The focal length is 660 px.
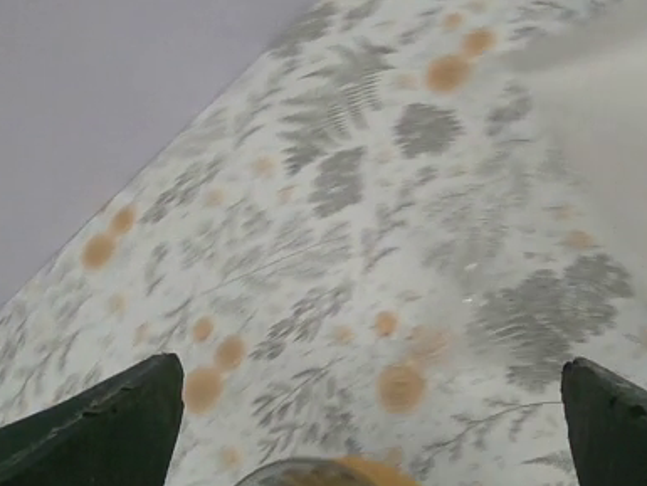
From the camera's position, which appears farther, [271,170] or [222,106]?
[222,106]

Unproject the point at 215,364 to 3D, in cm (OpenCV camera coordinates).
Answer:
(-9.4, 10.7, 58.0)

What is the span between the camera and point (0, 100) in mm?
575

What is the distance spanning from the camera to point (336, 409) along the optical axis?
1.705 feet

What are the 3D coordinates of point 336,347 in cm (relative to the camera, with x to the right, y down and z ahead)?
(1.2, 8.7, 54.0)

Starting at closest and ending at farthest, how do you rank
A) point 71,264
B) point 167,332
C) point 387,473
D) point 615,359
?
point 387,473 → point 615,359 → point 167,332 → point 71,264

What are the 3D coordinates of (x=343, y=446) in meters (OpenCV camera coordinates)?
(0.016, 0.160, 0.506)

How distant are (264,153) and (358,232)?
0.139 metres

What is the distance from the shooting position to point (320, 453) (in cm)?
51.1

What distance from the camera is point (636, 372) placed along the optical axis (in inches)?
17.37

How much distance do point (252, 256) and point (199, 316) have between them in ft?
0.242

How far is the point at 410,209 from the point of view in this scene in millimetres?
562

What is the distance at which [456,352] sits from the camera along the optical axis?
1.635ft

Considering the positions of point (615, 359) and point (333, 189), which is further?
point (333, 189)

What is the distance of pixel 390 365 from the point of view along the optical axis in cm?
51.6

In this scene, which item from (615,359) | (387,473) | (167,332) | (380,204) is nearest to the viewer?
(387,473)

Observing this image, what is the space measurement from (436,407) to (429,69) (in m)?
0.311

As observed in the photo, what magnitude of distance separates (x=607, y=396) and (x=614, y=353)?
1.236 feet

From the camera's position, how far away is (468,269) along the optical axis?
521mm

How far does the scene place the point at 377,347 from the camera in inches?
20.71

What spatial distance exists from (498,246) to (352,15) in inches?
11.74

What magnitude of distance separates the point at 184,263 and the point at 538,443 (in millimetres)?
363

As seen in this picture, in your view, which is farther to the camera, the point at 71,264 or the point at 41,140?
the point at 71,264
